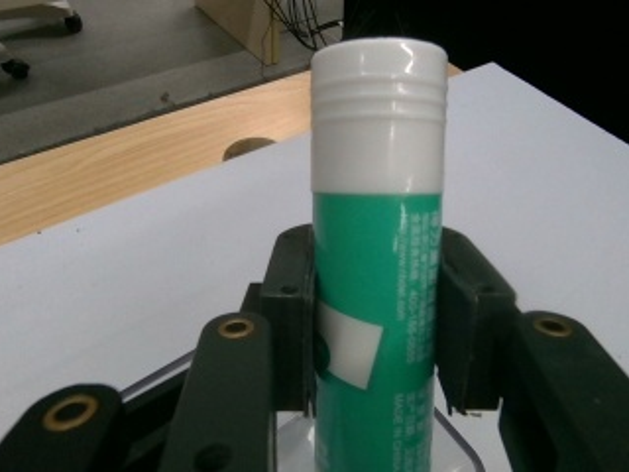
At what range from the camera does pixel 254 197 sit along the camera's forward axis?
0.884ft

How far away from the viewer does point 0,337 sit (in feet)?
0.653

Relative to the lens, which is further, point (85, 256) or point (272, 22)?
point (272, 22)

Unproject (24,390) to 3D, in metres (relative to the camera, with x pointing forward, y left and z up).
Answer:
(0.185, 0.125, -0.067)

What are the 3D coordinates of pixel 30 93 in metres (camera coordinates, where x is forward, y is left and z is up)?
(1.327, 0.878, 0.441)

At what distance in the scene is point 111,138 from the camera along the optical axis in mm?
326

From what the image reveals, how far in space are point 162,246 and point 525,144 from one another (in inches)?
10.84

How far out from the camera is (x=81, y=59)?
146.5 centimetres

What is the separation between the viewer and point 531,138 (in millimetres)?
333

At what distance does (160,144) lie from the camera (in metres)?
0.327

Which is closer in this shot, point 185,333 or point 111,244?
point 185,333

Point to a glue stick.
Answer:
[378, 244]

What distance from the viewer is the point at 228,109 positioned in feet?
1.190

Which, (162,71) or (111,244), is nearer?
(111,244)

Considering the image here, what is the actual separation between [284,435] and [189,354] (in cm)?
5.8

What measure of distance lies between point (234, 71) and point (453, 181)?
137.1 cm

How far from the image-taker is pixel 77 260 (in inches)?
9.02

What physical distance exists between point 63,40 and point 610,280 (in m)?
1.833
